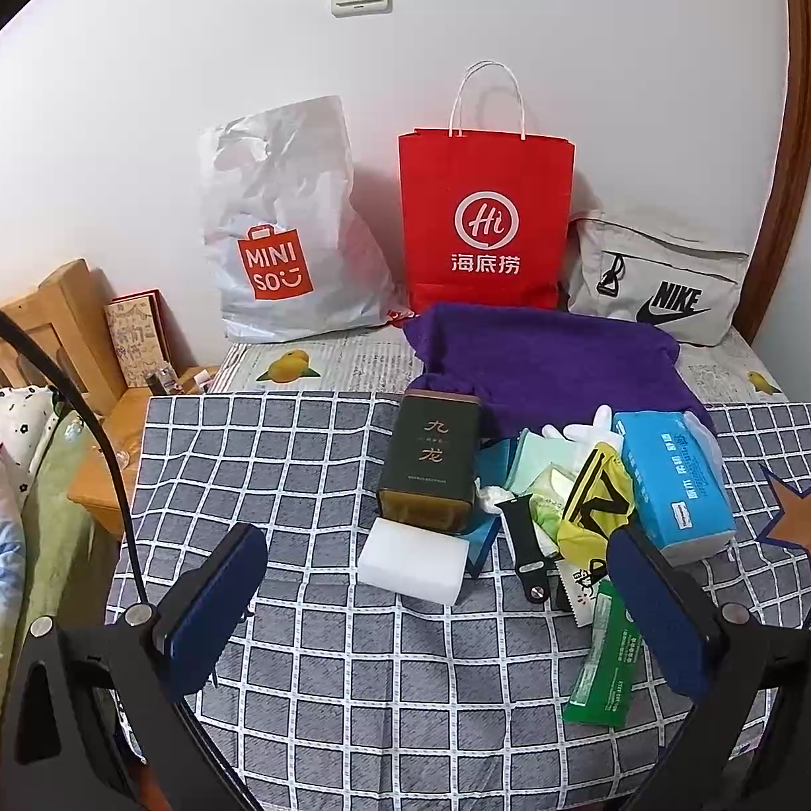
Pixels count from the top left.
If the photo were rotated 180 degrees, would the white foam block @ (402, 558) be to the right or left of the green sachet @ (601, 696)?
right
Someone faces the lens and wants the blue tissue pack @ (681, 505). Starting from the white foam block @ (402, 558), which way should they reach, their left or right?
left
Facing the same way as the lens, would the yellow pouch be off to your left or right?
right
